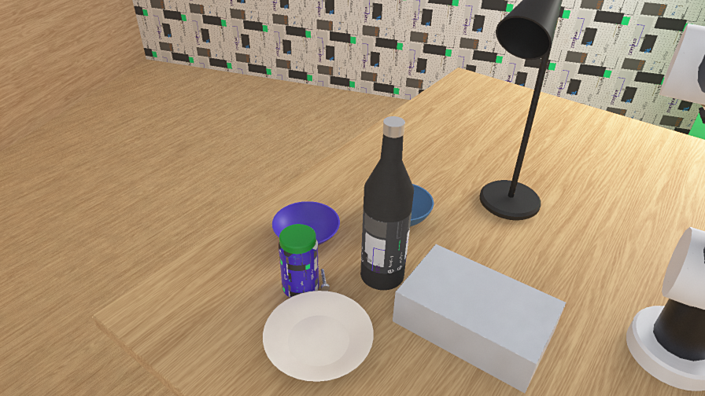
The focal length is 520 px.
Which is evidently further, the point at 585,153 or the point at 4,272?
the point at 4,272

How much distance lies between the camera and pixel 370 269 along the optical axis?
0.853m

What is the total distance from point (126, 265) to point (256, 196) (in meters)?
0.665

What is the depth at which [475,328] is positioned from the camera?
0.727 m

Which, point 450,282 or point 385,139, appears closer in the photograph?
point 385,139

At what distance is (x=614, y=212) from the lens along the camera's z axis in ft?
3.448

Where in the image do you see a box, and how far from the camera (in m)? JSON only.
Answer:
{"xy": [478, 315], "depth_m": 0.745}

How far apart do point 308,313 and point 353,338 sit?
8.5 cm

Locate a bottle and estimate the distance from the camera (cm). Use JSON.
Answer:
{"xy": [387, 213], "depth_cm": 77.1}

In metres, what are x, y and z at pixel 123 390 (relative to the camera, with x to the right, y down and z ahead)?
(-0.747, 0.631, 1.698)

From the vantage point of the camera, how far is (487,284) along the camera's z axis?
2.605 feet

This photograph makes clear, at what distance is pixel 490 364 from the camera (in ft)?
2.420

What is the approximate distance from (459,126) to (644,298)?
608 millimetres

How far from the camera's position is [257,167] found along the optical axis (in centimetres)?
272.6

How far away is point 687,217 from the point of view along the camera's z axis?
104.4 centimetres

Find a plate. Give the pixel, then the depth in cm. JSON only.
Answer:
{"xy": [318, 335], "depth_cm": 79.2}

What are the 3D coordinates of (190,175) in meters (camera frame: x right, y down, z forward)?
(-0.827, -0.115, 2.658)

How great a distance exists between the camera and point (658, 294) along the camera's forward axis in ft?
2.882

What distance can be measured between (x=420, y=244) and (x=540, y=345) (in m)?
0.310

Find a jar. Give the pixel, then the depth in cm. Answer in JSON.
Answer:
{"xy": [298, 259], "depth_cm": 79.1}

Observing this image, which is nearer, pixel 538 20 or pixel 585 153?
pixel 538 20
